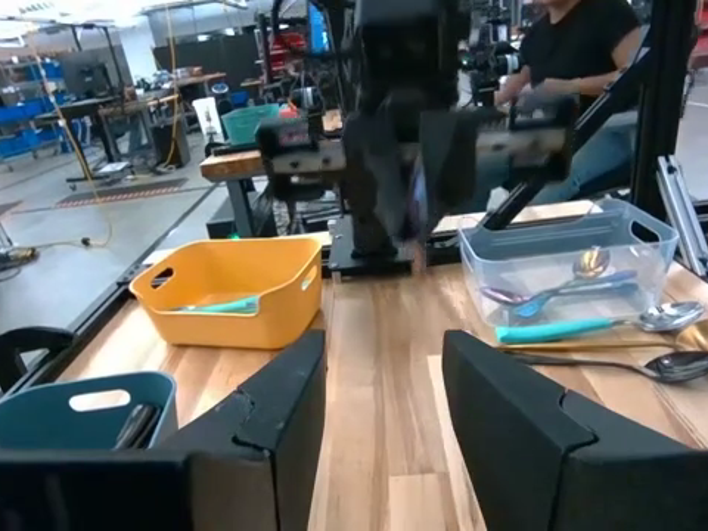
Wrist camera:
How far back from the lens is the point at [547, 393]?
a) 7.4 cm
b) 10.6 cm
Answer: a) 7.4 cm
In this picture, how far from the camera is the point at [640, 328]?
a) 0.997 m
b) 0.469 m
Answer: b) 0.469 m
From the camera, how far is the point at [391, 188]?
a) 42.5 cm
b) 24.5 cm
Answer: b) 24.5 cm
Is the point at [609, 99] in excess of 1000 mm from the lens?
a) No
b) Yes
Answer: a) No
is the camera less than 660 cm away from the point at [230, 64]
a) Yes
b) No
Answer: a) Yes
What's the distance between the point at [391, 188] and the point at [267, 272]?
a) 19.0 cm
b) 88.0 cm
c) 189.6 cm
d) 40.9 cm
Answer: d) 40.9 cm
